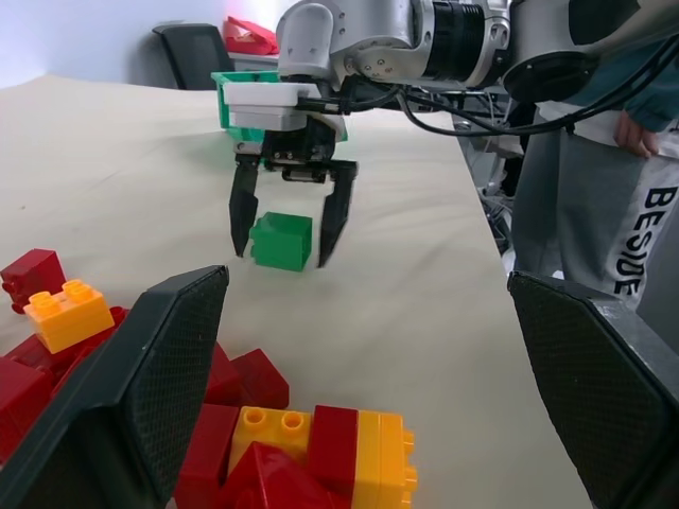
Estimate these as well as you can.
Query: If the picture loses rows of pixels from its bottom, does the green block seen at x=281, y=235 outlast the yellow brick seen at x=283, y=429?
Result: yes
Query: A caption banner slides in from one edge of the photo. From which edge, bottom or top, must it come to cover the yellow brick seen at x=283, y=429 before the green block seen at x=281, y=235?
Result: bottom
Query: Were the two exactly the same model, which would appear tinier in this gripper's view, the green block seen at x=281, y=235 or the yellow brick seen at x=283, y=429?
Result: the green block
